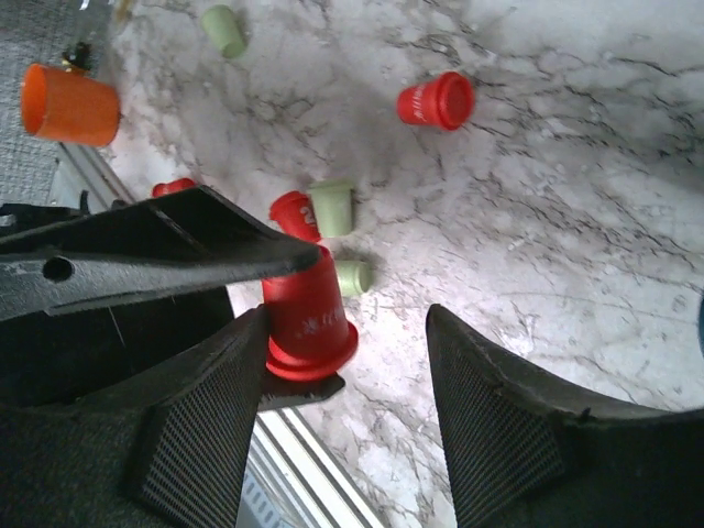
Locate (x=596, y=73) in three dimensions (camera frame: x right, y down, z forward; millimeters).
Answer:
(138, -110, 243)

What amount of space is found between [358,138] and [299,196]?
6.5 cm

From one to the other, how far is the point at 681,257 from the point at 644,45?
0.115 m

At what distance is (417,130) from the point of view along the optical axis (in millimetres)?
309

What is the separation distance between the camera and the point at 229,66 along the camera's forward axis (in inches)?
16.77

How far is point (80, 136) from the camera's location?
1.746 ft

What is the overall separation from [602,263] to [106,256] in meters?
0.246

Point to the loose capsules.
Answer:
[438,99]

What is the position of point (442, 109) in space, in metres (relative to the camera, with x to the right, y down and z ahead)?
(0.054, -0.097, 0.265)

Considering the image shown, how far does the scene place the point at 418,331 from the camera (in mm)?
315

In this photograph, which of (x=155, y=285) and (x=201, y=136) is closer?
(x=155, y=285)

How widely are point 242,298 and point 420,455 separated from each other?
221 millimetres

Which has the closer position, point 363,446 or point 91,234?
point 91,234

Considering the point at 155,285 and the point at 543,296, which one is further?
the point at 543,296

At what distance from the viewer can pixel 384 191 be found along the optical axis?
0.327 metres

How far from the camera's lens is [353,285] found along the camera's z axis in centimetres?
31.7

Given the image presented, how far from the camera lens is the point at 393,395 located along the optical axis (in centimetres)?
32.8

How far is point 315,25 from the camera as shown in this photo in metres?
0.360
